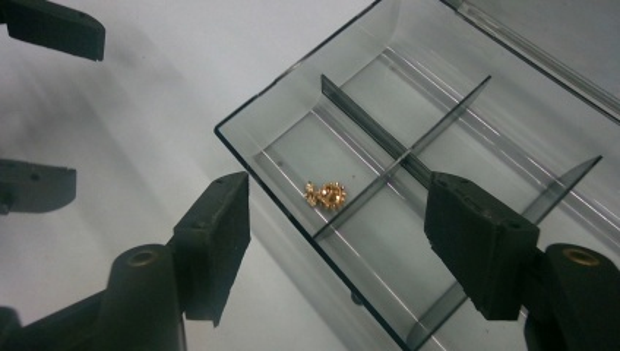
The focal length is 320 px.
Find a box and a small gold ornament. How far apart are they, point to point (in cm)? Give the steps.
Box: at (242, 122), depth ≈ 14.5 cm
Small gold ornament: at (326, 195), depth ≈ 16.4 cm
Difference across the image ≈ 5.3 cm
Depth difference = 16.4 - 14.5 = 1.9 cm
Straight-line distance = sqrt(difference across the image^2 + depth difference^2) = sqrt(5.3^2 + 1.9^2) = 5.6 cm
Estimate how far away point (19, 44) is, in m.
0.22
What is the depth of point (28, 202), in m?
0.12
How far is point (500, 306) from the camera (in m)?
0.07
